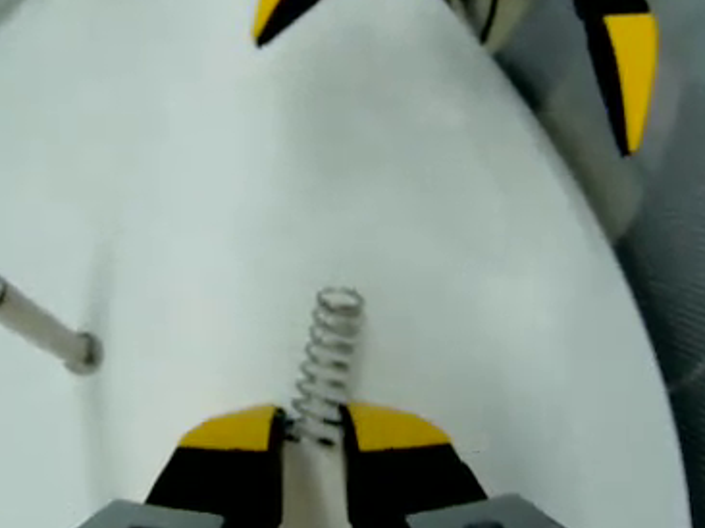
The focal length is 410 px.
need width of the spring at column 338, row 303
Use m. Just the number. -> 0.015
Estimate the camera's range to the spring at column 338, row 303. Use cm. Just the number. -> 14.1
